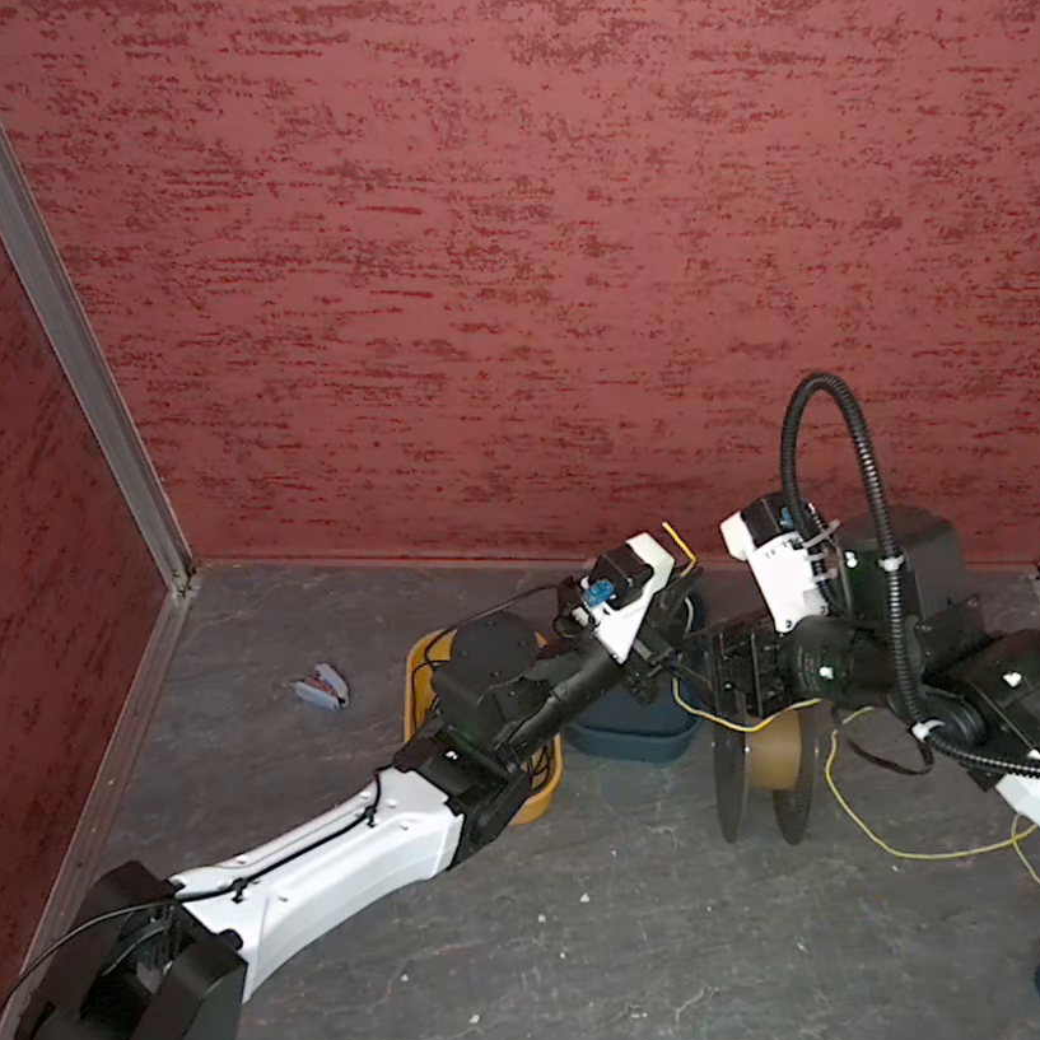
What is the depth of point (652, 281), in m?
0.948
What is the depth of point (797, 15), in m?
0.763
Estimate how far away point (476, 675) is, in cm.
58.1
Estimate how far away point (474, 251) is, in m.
0.926
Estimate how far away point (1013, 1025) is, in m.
0.868
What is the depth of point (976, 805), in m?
1.014
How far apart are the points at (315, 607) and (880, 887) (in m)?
0.766
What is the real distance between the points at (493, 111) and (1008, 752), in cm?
70.2
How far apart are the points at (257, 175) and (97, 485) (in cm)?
43.0
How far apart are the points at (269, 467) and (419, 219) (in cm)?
39.1
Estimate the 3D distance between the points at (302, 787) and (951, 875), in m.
0.708
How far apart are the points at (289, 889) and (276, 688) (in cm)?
65.6
